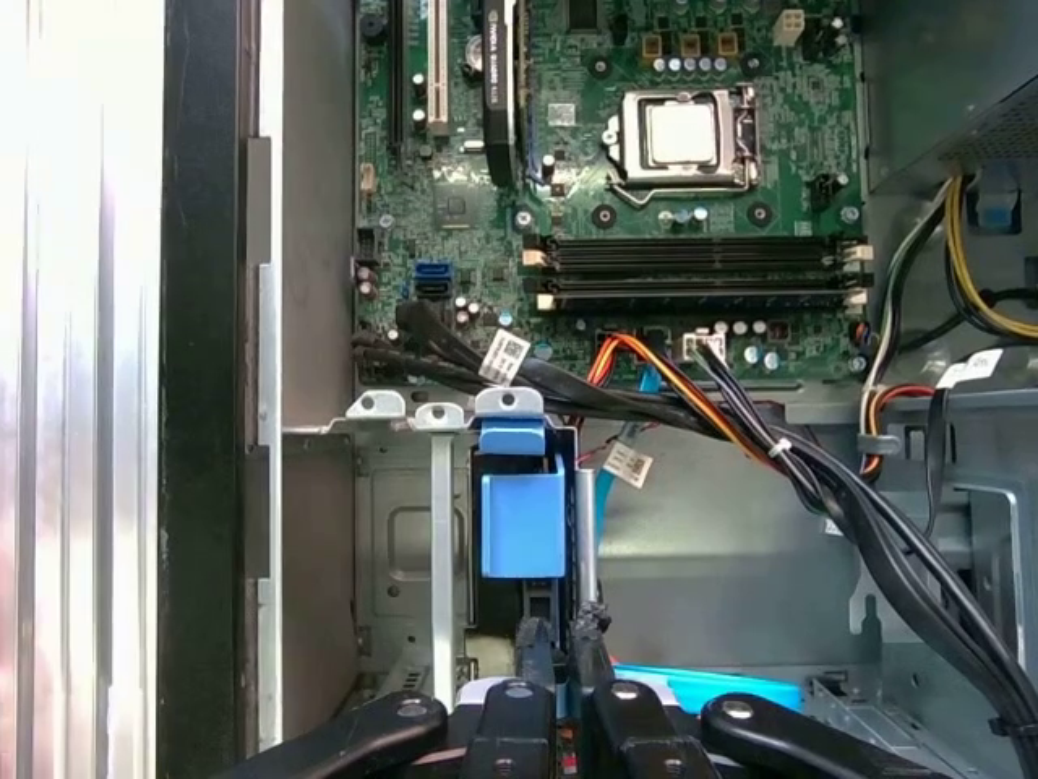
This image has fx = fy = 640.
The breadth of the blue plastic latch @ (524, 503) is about 0.02 meters.
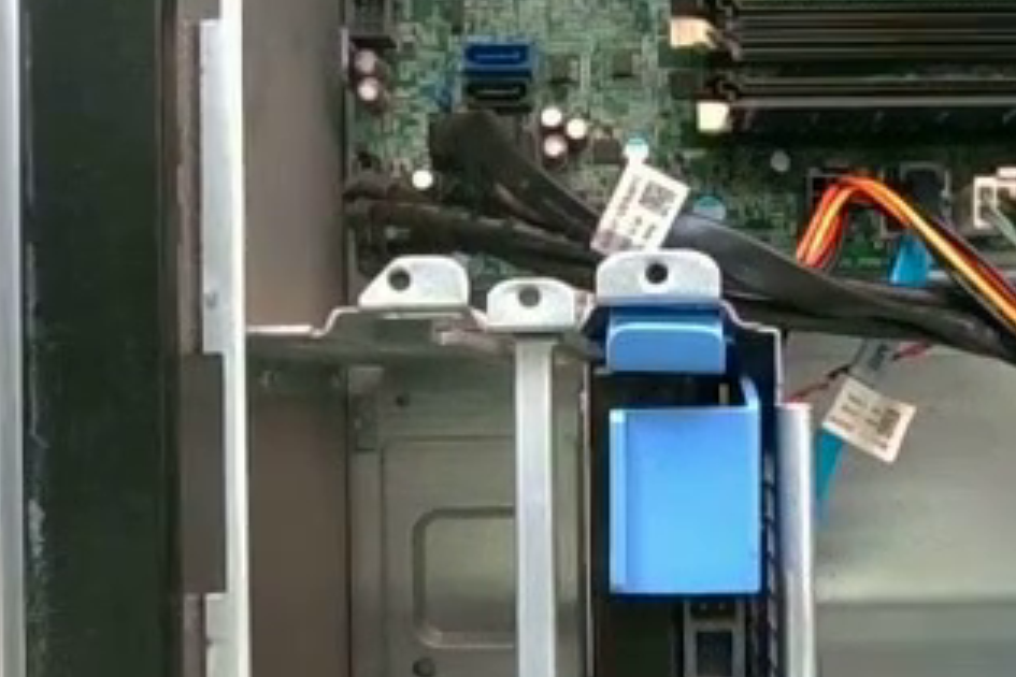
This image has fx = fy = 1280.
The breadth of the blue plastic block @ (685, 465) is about 0.02 meters.
